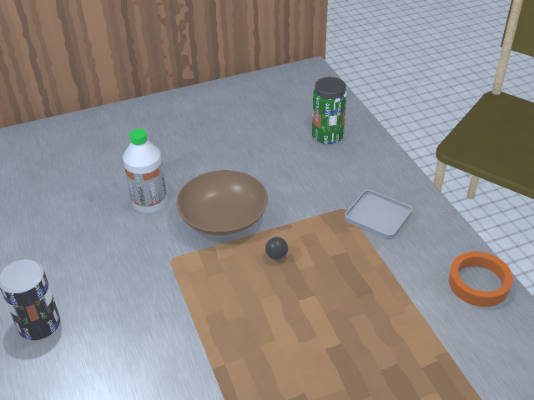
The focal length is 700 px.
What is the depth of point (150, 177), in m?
1.25
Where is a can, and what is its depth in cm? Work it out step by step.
Position in the image: (29, 299)
Edges: (15, 261), (42, 338)
Size in pixels = √((42 − 15)² + (338 − 261)²) = 82 px
Actual size ≈ 13.1 cm
Distance = focal length × actual size ÷ size in pixels = 700 × 13.1 ÷ 82 = 111.8 cm
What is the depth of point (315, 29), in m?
1.65
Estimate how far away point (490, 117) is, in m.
2.17
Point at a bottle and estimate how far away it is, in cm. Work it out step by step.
Position in the image: (144, 173)
Edges: (126, 174), (161, 166)
Size in pixels = √((161 − 126)² + (174 − 166)²) = 36 px
Actual size ≈ 6.3 cm
Distance = focal length × actual size ÷ size in pixels = 700 × 6.3 ÷ 36 = 122.5 cm
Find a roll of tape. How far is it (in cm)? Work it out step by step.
Position in the image: (475, 294)
Edges: (450, 269), (510, 289)
Size in pixels = √((510 − 450)² + (289 − 269)²) = 63 px
Actual size ≈ 9.7 cm
Distance = focal length × actual size ÷ size in pixels = 700 × 9.7 ÷ 63 = 107.8 cm
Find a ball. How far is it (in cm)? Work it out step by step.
Position in the image: (276, 248)
Edges: (265, 248), (288, 248)
Size in pixels = 288 − 265 = 23 px
Actual size ≈ 3.8 cm
Distance = focal length × actual size ÷ size in pixels = 700 × 3.8 ÷ 23 = 115.7 cm
